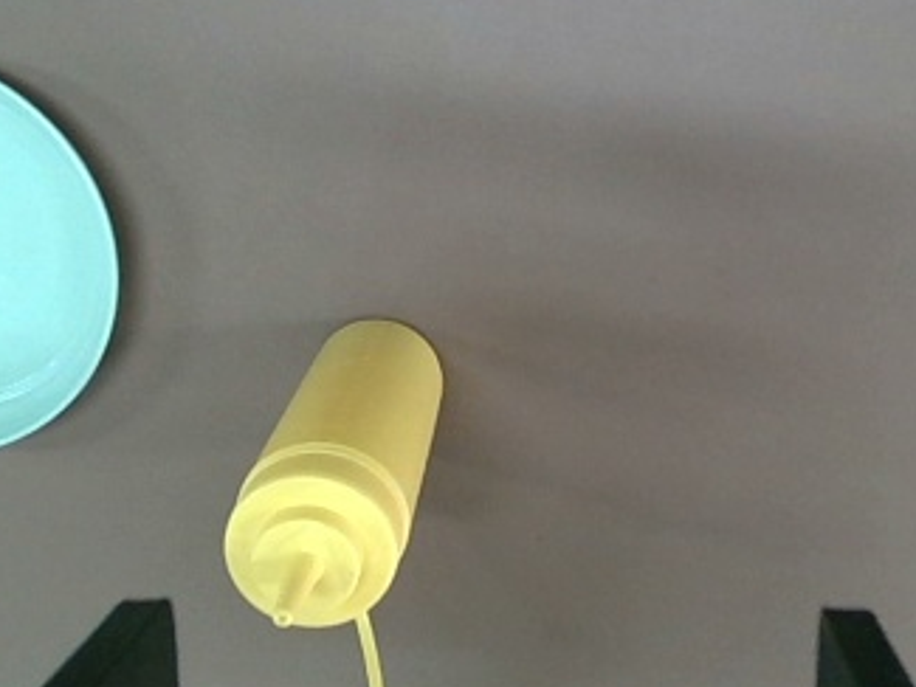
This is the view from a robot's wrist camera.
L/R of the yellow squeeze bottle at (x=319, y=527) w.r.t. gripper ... left
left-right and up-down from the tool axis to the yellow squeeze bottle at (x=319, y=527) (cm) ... left: 7.6 and down: 6.5
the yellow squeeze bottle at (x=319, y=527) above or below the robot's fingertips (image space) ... above
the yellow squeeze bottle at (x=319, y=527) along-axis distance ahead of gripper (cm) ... 20.5
